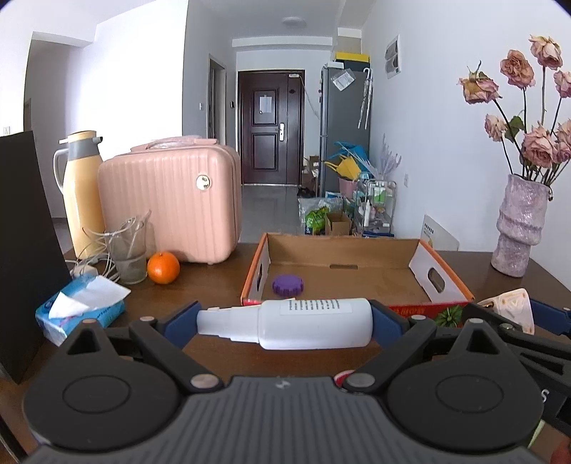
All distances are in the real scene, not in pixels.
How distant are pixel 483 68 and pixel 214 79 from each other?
357.4cm

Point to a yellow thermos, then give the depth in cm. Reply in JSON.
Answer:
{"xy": [80, 189], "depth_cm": 47.7}

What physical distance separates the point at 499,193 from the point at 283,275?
906 mm

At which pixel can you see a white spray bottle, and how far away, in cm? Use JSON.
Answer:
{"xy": [303, 323], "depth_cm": 11.9}

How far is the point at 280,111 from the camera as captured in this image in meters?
4.292

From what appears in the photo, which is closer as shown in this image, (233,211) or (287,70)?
(233,211)

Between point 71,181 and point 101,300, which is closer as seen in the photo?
point 101,300

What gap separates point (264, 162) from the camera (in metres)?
4.658

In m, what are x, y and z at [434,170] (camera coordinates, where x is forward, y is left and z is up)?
(1.332, -0.865, 0.387)

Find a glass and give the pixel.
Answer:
(129, 255)

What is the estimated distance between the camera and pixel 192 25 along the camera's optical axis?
210.0 cm

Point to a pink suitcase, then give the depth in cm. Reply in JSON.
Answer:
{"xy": [171, 203], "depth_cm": 47.2}

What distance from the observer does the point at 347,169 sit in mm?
2556

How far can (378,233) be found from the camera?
77.80 inches

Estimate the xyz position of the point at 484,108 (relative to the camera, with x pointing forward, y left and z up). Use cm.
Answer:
(78.2, -84.2, 54.1)

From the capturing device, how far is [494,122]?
431 mm

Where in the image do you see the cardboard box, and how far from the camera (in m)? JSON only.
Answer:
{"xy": [343, 250], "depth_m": 0.526}

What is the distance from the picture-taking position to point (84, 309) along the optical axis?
268mm

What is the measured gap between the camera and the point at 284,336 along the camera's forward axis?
0.388 feet

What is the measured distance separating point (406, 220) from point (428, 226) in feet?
1.211

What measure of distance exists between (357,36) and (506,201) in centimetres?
349.6

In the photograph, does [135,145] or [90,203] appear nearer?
[90,203]

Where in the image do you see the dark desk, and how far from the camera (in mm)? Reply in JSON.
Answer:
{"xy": [214, 286], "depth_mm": 468}
